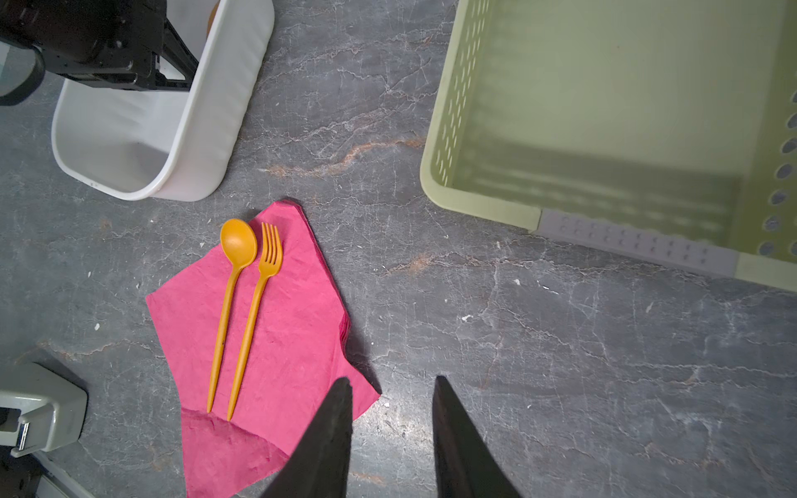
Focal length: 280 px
From the camera's view, to reach the pink paper napkin @ x=233, y=452, which way must the pale green basket @ x=612, y=130 travel horizontally? Left
For the pale green basket @ x=612, y=130 to end up at the spoon @ x=239, y=242, does it shift right or left? Left
In the photo, does the fork @ x=270, y=265 lie right or left of the pale green basket @ x=612, y=130? Left
In the image, to move the spoon @ x=239, y=242 to the pink paper napkin @ x=233, y=452, is the direction down or up? Down
